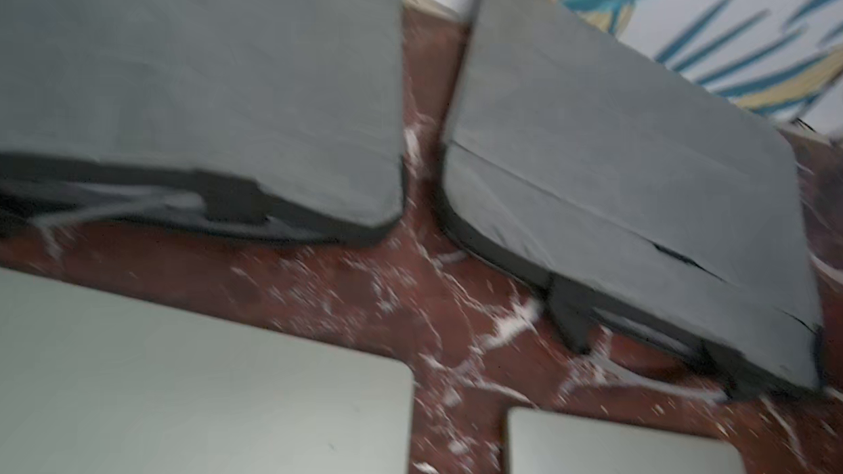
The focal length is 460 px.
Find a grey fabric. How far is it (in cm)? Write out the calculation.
Position in the image: (600, 164)
Endpoints: (457, 85), (814, 283)
Span in the image = √((814 − 457)² + (283 − 85)²) = 408 px
True span ≈ 39.6 cm
Depth = focal length × true span / span in the image = 460 × 39.6 / 408 = 44.6 cm
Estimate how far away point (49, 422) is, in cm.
23.8
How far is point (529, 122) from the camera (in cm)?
39.7
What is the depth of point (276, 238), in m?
0.310
